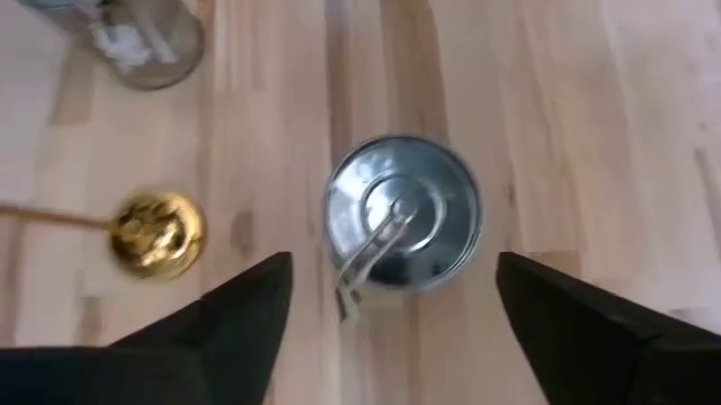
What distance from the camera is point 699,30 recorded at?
0.935 feet

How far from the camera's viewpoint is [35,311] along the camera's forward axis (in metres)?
0.251

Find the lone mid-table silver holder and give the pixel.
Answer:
(402, 214)

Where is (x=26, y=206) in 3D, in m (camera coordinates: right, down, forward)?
(-0.250, 0.001, 0.264)

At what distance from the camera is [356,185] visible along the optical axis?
0.573ft

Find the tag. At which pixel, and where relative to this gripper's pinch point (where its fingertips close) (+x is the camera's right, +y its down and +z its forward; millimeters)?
[366, 253], offset (-12, 4, 60)

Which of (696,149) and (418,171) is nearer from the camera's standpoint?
(418,171)

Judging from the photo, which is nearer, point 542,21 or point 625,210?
point 625,210

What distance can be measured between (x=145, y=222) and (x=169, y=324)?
0.225 meters

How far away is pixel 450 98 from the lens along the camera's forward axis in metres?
0.276

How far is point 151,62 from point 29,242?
0.523 ft

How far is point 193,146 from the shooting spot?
271mm

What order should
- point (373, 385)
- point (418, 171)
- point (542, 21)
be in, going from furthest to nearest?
point (542, 21) → point (373, 385) → point (418, 171)

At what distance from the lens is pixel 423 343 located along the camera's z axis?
24.6 centimetres

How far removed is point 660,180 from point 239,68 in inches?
12.84

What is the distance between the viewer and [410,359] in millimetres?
244

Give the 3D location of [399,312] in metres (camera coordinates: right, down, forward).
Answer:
(0.021, 0.074, 0.249)

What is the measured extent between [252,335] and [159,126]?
0.832ft

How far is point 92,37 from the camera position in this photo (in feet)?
0.684
